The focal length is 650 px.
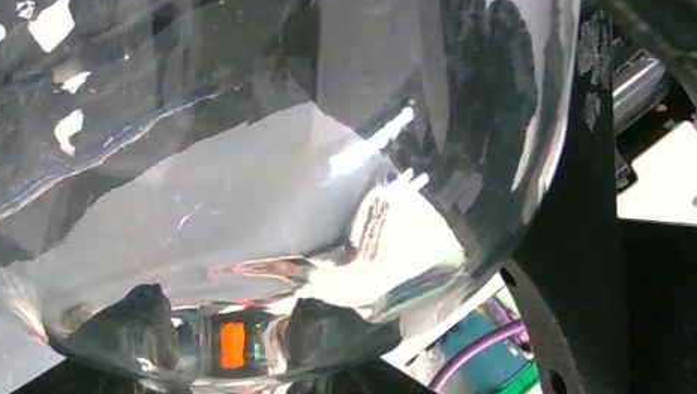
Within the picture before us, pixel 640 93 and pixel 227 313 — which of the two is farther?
pixel 640 93

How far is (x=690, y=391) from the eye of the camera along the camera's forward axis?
150mm

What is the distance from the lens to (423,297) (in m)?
0.087

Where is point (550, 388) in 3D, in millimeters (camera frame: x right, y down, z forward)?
(52, 51, 177)

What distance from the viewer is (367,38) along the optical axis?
0.072m

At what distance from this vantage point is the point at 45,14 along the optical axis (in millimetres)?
66

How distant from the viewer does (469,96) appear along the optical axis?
0.079m

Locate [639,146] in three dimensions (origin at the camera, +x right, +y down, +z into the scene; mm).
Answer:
(136, -24, 335)

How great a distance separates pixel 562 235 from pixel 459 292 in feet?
0.245

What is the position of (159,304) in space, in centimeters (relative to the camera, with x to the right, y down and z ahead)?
(-2.3, 1.3, 7.6)

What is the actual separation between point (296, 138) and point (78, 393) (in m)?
0.046

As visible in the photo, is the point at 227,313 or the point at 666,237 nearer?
the point at 227,313

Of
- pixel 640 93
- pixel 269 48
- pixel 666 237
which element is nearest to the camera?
pixel 269 48

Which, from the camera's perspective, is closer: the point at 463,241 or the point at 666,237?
the point at 463,241

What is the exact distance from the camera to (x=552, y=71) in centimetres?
8.8

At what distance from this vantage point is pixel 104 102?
0.224 feet

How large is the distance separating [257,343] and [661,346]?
0.113 meters

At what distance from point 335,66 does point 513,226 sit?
36mm

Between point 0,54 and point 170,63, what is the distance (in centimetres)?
2.0

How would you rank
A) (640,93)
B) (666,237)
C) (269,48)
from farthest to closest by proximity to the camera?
1. (640,93)
2. (666,237)
3. (269,48)

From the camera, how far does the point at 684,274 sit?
149mm

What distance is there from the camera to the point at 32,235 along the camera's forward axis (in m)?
0.073

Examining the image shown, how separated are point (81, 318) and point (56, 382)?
1.6cm
